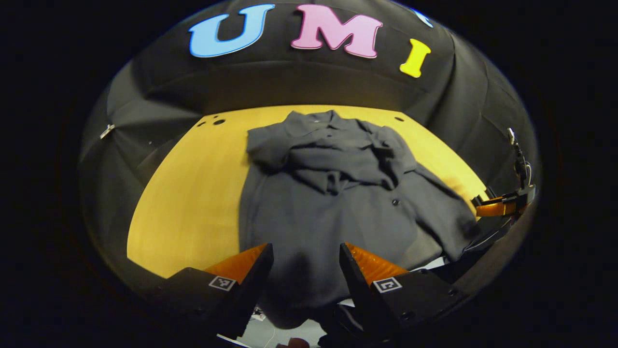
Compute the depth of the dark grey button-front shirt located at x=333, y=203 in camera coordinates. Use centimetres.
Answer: The dark grey button-front shirt located at x=333, y=203 has a depth from the camera of 24.5 cm.
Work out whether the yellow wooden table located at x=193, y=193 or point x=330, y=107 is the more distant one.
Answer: From the camera's viewpoint, the farther of the yellow wooden table located at x=193, y=193 and point x=330, y=107 is point x=330, y=107.
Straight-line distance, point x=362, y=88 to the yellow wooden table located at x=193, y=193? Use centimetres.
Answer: Taking depth into account, point x=362, y=88 and the yellow wooden table located at x=193, y=193 are 77.7 cm apart.
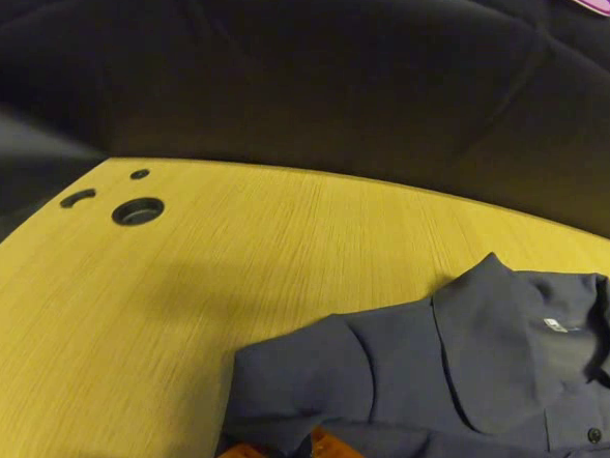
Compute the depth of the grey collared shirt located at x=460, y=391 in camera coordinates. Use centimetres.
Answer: The grey collared shirt located at x=460, y=391 has a depth from the camera of 15.4 cm.
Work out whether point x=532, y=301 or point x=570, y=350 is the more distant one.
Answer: From the camera's viewpoint, the farther of point x=532, y=301 and point x=570, y=350 is point x=532, y=301.
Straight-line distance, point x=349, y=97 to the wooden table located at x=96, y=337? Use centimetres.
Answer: Taking depth into account, point x=349, y=97 and the wooden table located at x=96, y=337 are 29.9 cm apart.
